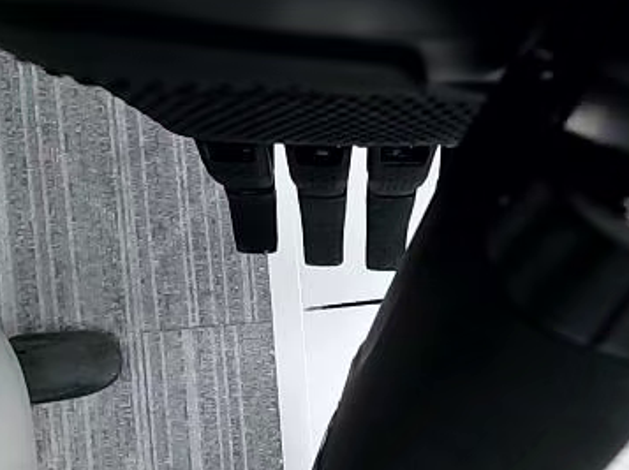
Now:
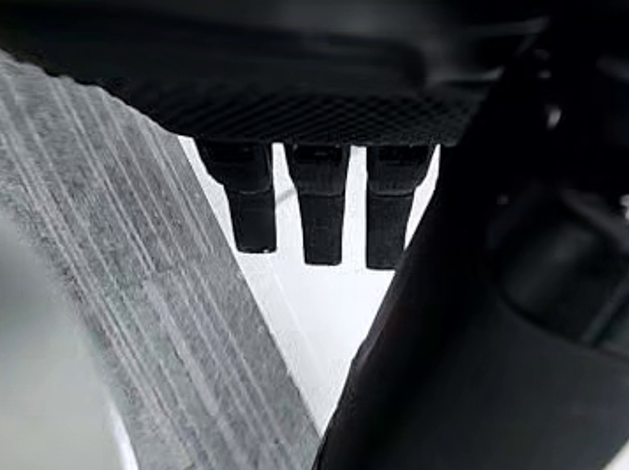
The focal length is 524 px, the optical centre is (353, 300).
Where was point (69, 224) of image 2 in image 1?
[141, 258]
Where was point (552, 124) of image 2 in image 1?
on the gripper
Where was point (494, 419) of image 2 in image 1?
on the gripper
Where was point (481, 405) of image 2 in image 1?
on the gripper
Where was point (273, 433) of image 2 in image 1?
out of view
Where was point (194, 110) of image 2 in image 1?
on the gripper
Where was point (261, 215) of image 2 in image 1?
on the gripper
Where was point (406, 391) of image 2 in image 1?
on the gripper
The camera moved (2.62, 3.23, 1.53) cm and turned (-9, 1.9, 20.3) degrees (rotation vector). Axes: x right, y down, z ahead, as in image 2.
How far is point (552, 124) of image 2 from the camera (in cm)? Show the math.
Match in image 1: it moves with the camera, so can't triangulate
Depth by eye ≈ 4.2 cm
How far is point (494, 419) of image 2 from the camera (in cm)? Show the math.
Match in image 1: it moves with the camera, so can't triangulate
Depth by eye ≈ 4.9 cm
